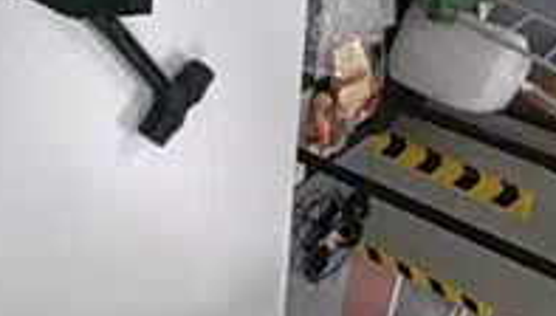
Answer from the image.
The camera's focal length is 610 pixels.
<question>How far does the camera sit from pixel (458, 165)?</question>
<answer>2.66 m.</answer>
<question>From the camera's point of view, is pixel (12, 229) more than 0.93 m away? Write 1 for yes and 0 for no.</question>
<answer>0</answer>
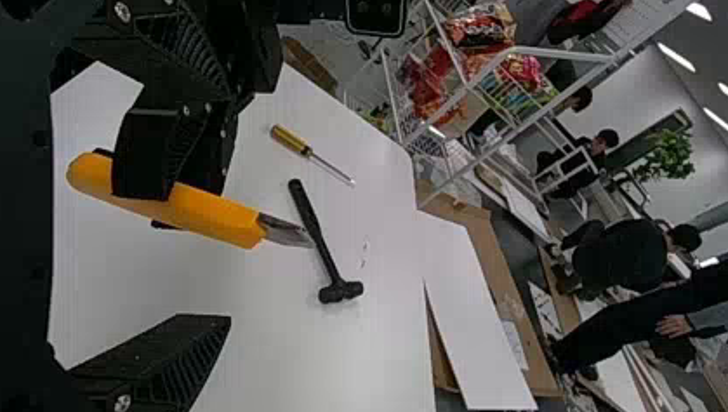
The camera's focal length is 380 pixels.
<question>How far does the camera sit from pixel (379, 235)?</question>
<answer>0.69 m.</answer>
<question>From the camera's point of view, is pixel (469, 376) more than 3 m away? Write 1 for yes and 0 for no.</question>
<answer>0</answer>
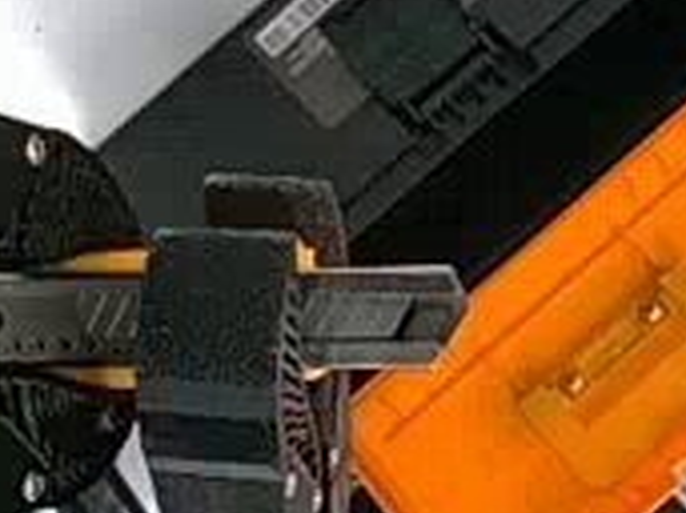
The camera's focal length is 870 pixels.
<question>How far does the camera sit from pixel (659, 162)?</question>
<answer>0.59 m.</answer>
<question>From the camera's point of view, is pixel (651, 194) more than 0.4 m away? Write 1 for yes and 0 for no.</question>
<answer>1</answer>
